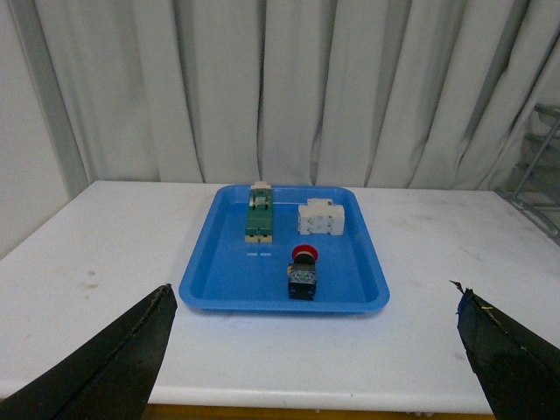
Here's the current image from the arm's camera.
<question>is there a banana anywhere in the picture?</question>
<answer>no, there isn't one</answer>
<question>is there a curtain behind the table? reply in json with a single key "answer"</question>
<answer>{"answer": "yes"}</answer>
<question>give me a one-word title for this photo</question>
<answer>tabletop</answer>
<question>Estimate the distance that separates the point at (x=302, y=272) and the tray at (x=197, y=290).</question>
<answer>13.8 centimeters</answer>
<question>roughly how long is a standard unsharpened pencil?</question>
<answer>about 19 cm</answer>
